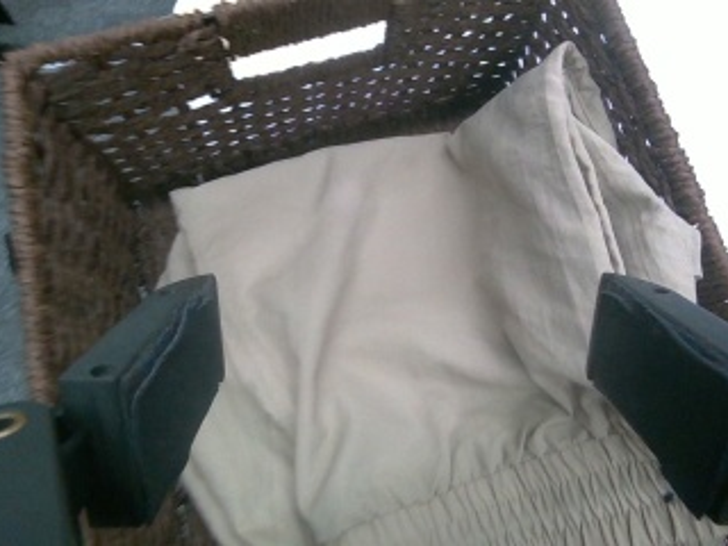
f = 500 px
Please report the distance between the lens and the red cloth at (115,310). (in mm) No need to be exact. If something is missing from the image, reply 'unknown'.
unknown
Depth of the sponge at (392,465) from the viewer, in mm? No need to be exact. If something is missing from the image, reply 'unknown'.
unknown
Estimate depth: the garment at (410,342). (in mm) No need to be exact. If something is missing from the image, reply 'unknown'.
269
